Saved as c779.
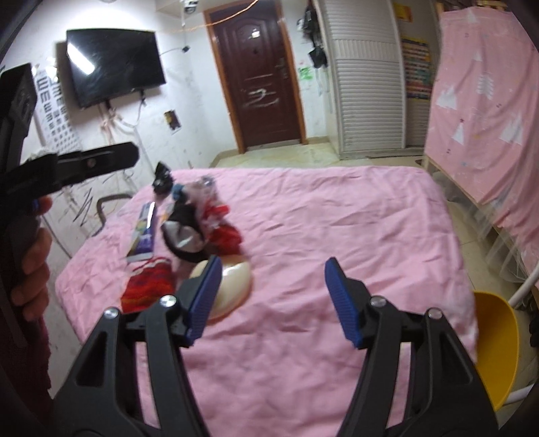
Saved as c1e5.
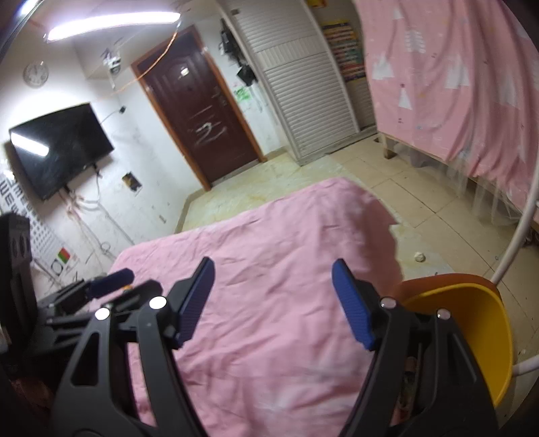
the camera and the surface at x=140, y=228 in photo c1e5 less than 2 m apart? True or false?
True.
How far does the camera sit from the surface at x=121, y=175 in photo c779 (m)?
Looks like 1.02 m.
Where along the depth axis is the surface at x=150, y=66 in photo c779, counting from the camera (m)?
Roughly 1.11 m.
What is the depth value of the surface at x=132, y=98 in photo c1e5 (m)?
I'd say 1.83 m.
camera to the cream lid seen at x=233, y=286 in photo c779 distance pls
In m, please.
The camera is 0.17 m from the cream lid seen at x=233, y=286 in photo c779.
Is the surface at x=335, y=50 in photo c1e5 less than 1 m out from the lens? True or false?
False.
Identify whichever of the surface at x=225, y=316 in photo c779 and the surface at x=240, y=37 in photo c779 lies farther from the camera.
The surface at x=240, y=37 in photo c779 is deeper.
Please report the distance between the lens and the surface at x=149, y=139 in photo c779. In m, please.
It's roughly 1.30 m from the lens.
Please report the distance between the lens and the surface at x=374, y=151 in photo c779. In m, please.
About 1.91 m.
